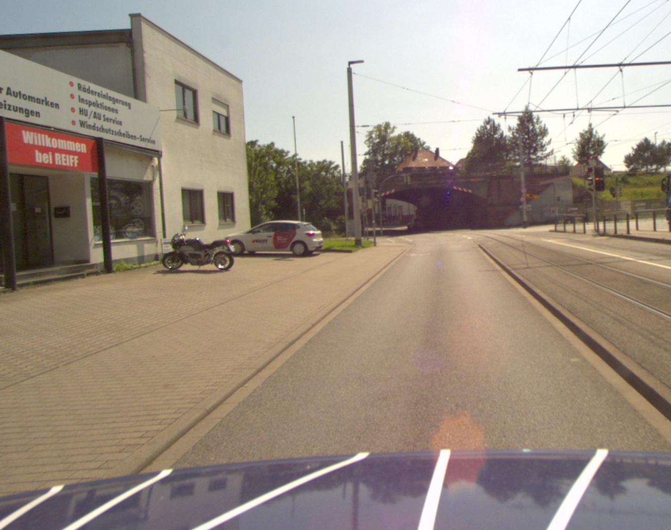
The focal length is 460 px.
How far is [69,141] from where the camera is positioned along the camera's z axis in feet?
45.7

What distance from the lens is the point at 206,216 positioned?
70.9 ft

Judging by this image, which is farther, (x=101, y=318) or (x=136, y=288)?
(x=136, y=288)

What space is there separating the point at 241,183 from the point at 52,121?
37.9 ft

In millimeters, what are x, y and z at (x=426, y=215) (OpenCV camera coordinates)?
(14339, -7427, 69364)

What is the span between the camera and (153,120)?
17.5 meters

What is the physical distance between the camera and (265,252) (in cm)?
2015

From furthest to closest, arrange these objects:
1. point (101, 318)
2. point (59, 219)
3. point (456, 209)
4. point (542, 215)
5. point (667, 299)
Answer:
point (456, 209), point (542, 215), point (59, 219), point (101, 318), point (667, 299)

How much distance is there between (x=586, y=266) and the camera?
1079cm

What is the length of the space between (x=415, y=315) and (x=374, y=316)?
70 cm

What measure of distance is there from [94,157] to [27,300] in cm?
470

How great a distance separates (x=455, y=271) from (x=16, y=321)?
31.1ft

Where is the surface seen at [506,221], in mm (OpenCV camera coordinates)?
(19213, -4698, 48545)

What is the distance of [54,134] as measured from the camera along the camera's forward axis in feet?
45.1

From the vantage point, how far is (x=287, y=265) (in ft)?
56.9

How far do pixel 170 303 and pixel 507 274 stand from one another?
309 inches

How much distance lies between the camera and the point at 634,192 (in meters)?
51.3

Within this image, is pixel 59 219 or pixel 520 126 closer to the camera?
pixel 59 219

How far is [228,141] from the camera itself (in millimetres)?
23594

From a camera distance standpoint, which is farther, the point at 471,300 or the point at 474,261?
the point at 474,261

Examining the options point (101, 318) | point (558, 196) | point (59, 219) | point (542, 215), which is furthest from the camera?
point (542, 215)

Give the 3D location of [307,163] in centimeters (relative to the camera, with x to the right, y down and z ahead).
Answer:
(-226, -1031, 4807)

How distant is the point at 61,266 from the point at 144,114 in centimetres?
544
